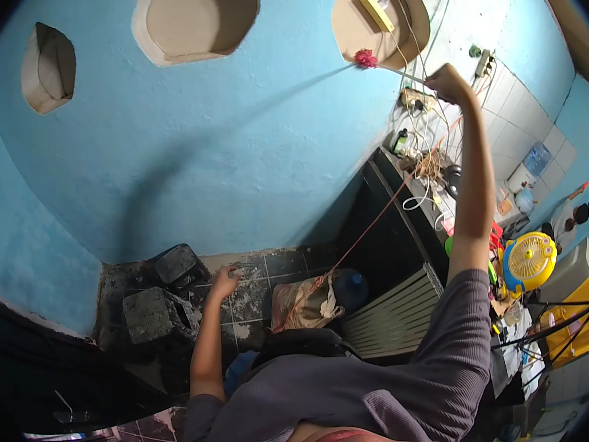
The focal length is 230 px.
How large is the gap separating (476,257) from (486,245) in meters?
0.033

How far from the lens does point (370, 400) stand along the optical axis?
0.545 ft

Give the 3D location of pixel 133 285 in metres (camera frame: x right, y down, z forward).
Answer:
(-1.199, 0.489, 1.330)

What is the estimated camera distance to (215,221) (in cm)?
127.7

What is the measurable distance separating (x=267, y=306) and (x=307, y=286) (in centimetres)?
38.3

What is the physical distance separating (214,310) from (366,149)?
96.8 cm

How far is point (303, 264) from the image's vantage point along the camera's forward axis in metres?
1.666

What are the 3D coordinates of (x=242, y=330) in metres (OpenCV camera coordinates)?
(-0.341, 0.718, 1.340)

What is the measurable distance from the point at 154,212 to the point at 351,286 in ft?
3.855

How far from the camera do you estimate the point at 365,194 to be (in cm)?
121.2

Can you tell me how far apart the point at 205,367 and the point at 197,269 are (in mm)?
1193

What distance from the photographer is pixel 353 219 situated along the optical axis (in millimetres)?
1414

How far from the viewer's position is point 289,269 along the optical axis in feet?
5.376

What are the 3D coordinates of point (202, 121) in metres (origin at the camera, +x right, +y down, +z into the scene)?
(-0.351, -0.376, 0.757)

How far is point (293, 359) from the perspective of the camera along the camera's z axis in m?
0.371

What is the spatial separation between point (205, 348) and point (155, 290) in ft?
2.479

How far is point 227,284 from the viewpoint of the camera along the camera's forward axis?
543mm

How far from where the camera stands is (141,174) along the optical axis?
855 mm
